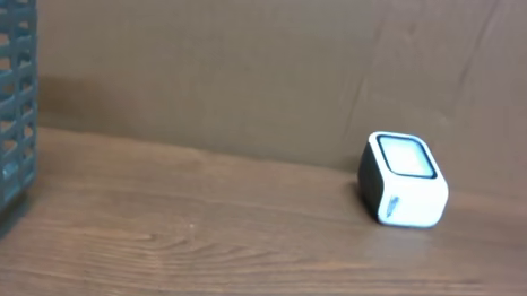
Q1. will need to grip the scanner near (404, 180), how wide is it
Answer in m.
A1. approximately 0.120 m

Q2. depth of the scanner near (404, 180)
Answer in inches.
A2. approximately 18.3 in

